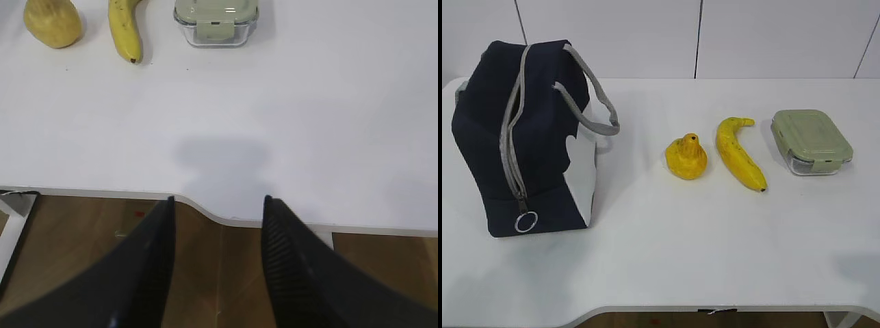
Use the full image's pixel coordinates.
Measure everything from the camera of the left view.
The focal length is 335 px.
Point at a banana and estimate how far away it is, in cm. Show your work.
Pixel: (125, 30)
Endpoints: (111, 31), (138, 31)
Span in the image = 138 − 111 = 27 px
True span ≈ 3.4 cm
Depth = focal length × true span / span in the image = 335 × 3.4 / 27 = 42.2 cm
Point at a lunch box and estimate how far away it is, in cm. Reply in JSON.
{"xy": [215, 21], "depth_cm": 40.5}
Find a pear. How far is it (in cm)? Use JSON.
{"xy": [51, 22], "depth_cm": 42.7}
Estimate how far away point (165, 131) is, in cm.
38.2
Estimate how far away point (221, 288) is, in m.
1.111
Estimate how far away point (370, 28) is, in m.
0.474
